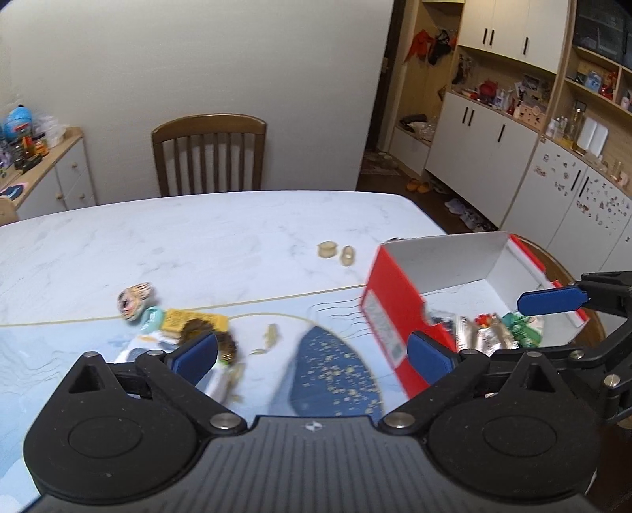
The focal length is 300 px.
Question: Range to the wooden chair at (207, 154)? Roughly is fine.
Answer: It's roughly 110 cm from the lens.

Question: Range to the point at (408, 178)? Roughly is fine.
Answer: It's roughly 277 cm from the lens.

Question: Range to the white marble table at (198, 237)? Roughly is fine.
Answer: It's roughly 47 cm from the lens.

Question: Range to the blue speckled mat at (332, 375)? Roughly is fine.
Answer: It's roughly 32 cm from the lens.

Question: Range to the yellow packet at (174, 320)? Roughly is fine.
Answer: It's roughly 31 cm from the lens.

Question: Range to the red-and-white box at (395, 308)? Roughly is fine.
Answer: It's roughly 32 cm from the lens.

